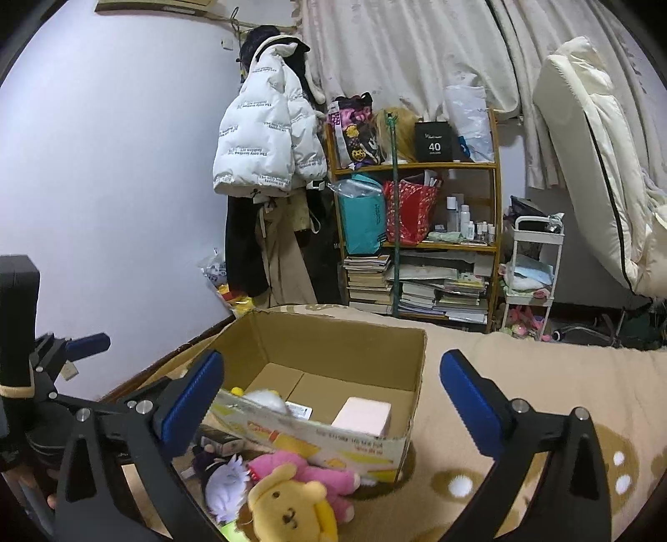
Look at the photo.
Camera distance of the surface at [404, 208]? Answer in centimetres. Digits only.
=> 96.4
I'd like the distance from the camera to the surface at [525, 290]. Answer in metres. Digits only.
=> 0.720
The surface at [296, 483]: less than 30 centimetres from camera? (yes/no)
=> yes
